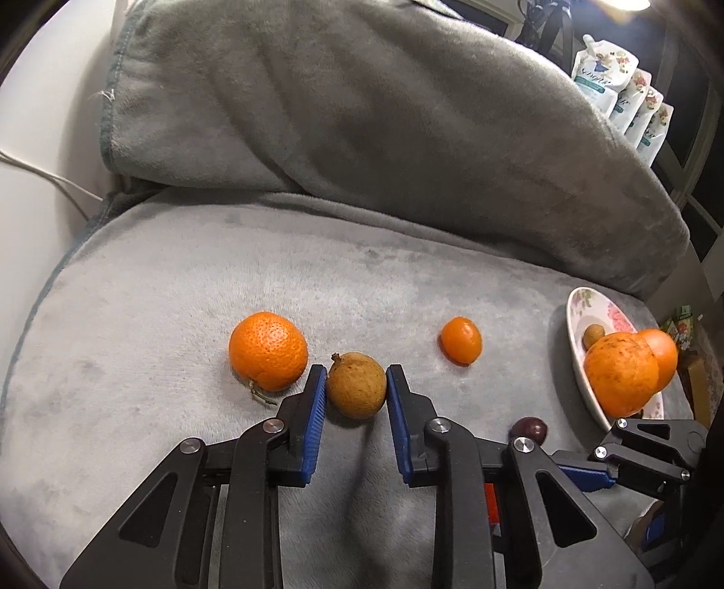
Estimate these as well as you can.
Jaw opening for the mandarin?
3.6 cm
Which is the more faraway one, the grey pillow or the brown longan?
the grey pillow
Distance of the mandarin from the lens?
10.9 cm
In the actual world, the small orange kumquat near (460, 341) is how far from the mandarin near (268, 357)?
10.7 cm
